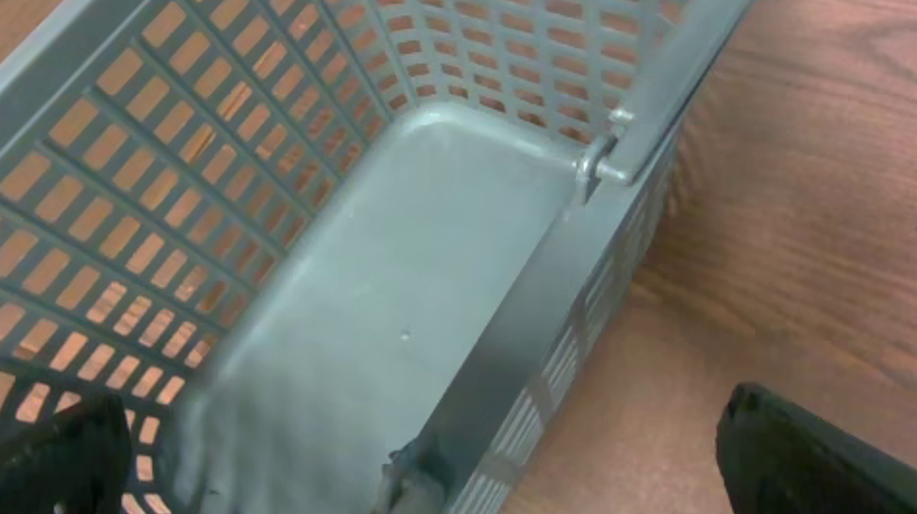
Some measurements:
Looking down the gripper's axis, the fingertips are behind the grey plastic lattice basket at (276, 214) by 33.3 cm.
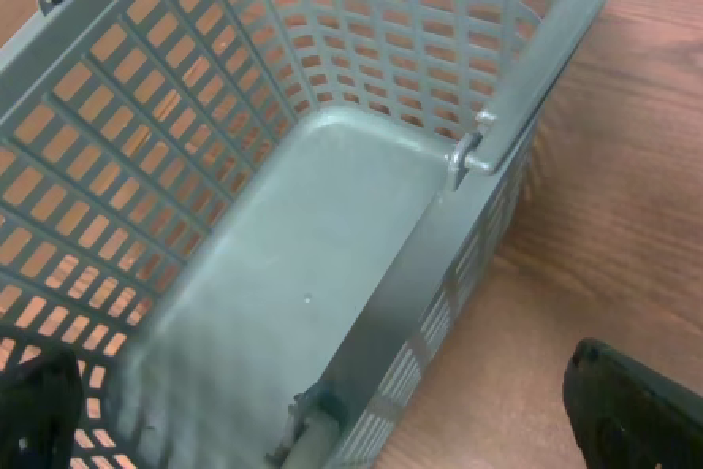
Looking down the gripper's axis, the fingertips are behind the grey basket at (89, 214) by 26.1 cm.
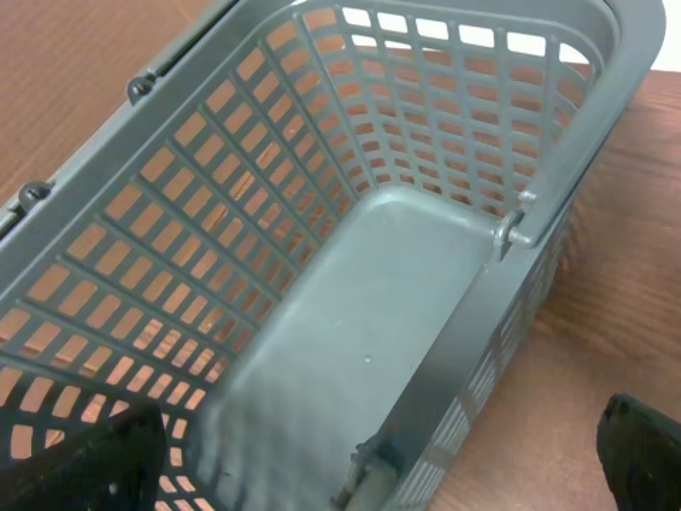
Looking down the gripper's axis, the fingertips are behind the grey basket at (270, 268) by 34.1 cm.
